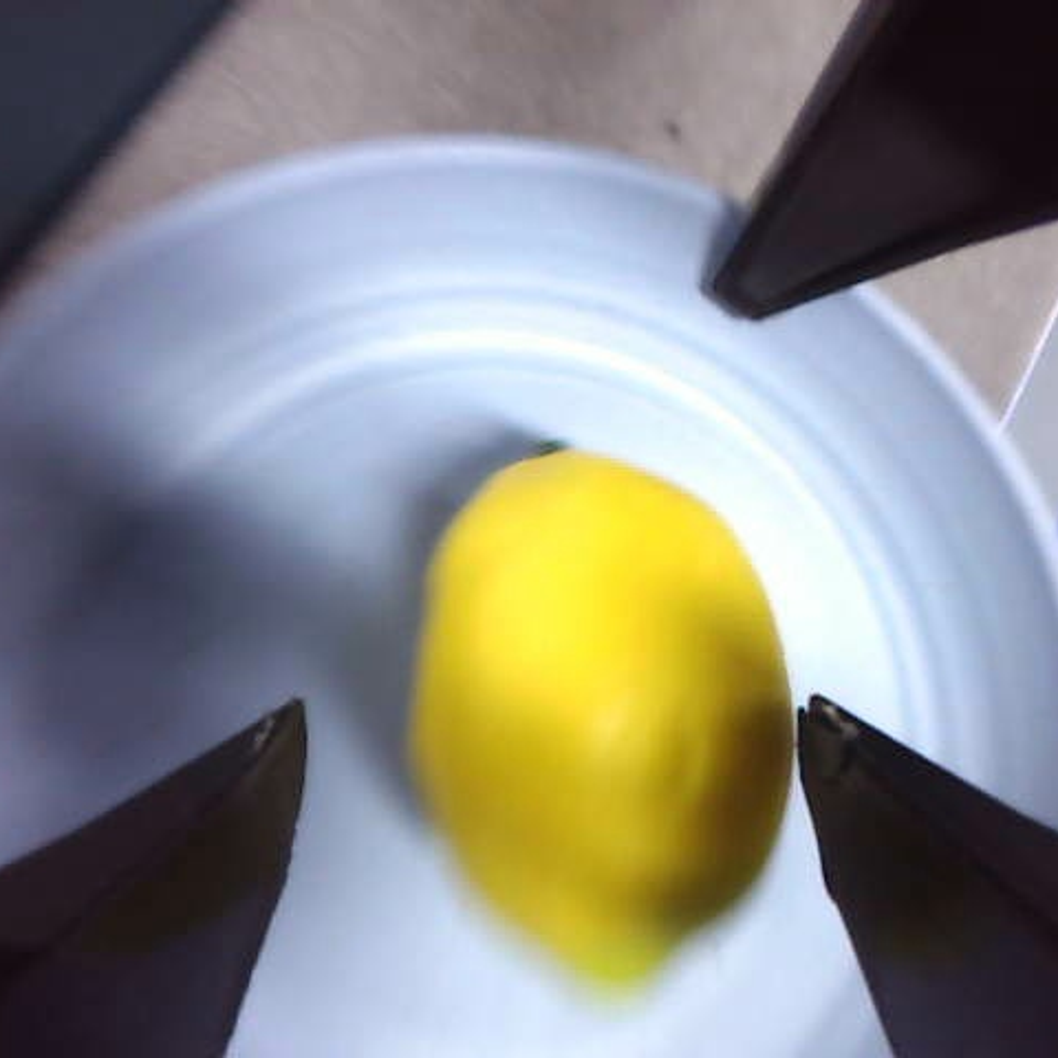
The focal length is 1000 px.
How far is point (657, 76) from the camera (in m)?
0.312
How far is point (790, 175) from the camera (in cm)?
13.3
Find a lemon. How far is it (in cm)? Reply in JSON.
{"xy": [607, 732], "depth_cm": 13.3}
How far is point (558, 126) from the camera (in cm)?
30.1
